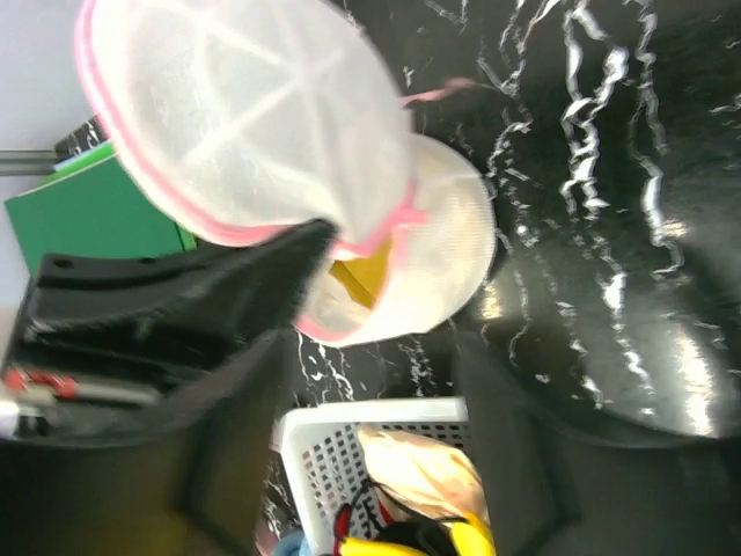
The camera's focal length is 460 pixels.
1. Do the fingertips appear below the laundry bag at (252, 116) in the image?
Yes.
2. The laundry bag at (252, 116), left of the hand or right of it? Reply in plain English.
The laundry bag lies to the gripper's left.
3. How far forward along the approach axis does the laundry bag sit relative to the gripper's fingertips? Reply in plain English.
To be level with the laundry bag, the gripper must still advance 3.1 inches.
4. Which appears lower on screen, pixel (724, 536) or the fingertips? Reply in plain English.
Pixel (724, 536) is lower in the image.
